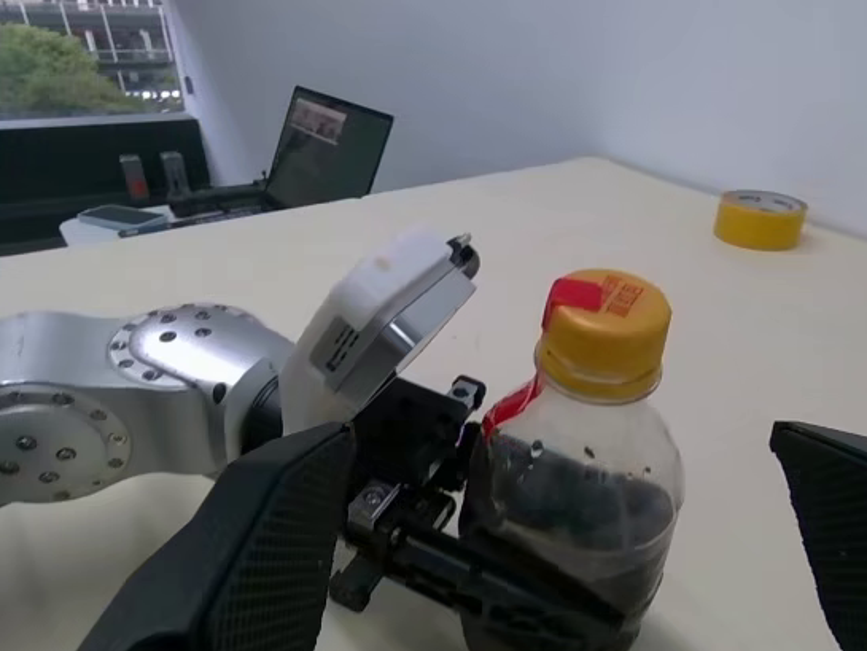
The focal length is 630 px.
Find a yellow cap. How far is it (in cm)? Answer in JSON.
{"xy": [603, 333], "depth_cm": 15.4}
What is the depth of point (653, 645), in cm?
25.7
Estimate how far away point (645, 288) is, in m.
0.170
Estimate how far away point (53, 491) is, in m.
0.228
